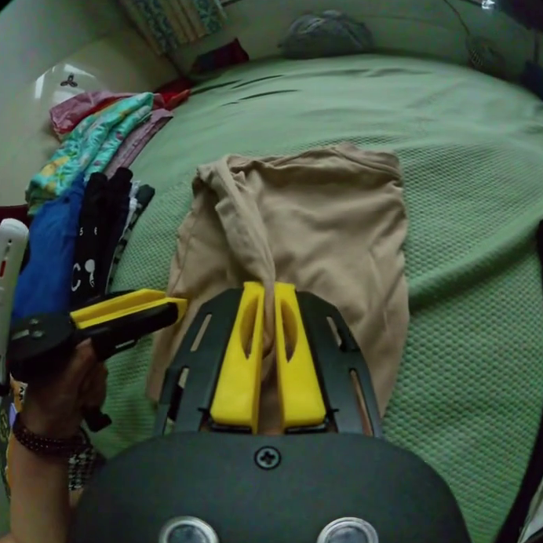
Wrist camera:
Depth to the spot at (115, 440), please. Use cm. 21.1 centimeters
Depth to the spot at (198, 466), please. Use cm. 3.8 centimeters
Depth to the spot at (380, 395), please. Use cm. 14.6 centimeters
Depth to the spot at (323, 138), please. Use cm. 33.5 centimeters
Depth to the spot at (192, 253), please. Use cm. 26.9 centimeters
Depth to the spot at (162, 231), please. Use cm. 32.8 centimeters
